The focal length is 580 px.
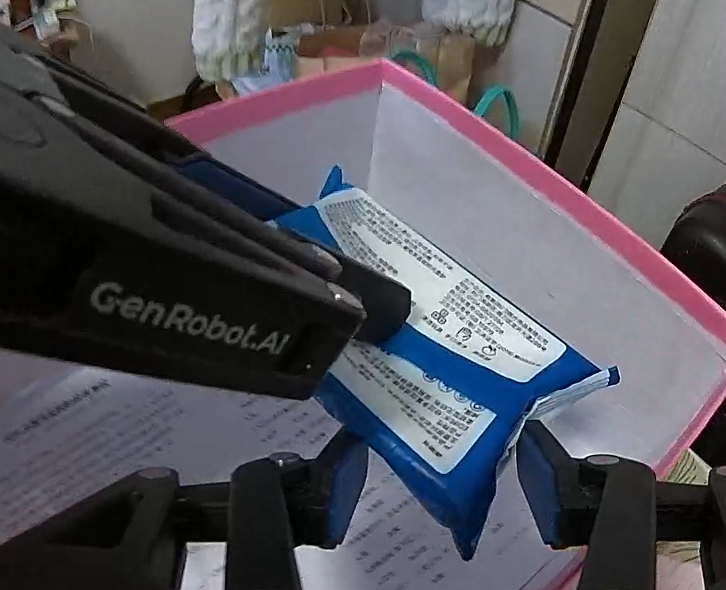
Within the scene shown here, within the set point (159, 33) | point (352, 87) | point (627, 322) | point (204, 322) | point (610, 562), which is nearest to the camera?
point (610, 562)

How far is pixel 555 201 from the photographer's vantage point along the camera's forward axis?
21.9 cm

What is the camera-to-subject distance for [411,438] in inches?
5.30

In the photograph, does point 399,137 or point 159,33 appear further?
point 159,33

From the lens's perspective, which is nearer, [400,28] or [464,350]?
[464,350]

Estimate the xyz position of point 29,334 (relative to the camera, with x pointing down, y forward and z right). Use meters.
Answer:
(0.005, 0.068, -0.043)

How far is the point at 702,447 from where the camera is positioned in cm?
69.8

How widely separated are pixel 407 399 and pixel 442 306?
0.112ft

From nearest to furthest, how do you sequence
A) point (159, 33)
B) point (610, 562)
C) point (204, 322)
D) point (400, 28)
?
point (610, 562) < point (204, 322) < point (400, 28) < point (159, 33)

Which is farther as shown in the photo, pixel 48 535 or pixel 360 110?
pixel 360 110

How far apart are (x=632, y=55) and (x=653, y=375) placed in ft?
2.81

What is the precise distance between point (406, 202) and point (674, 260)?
495 millimetres

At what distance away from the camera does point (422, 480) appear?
12.9 centimetres

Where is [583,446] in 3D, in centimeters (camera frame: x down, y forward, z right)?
(6.5, 23.7, 9.4)

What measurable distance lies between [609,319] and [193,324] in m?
0.18

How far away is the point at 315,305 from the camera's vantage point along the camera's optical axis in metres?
0.10

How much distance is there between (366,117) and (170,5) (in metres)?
1.28

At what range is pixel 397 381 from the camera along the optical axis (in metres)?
0.15

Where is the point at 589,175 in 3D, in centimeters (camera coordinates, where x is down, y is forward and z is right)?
(-22.0, 101.1, 40.8)

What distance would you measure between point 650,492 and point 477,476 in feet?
0.18

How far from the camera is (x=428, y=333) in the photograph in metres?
0.16

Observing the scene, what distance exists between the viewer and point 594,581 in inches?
2.30

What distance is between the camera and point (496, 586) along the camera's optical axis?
0.21 m
